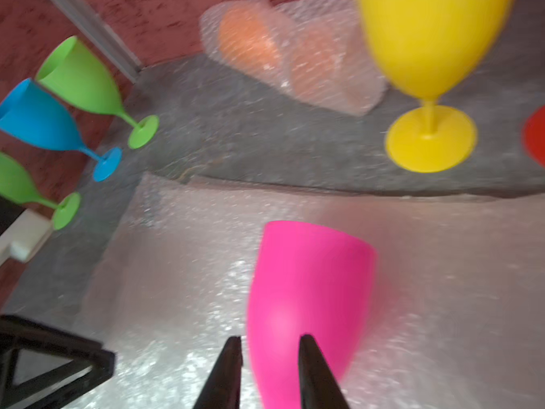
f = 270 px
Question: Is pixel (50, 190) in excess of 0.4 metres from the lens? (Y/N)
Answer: Y

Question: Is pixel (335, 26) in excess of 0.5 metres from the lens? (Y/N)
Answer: N

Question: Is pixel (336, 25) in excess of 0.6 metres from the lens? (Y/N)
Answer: N

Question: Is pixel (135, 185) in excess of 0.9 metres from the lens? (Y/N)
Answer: N

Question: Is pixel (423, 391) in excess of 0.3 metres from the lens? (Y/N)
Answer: N

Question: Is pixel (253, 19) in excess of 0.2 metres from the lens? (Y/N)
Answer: Y

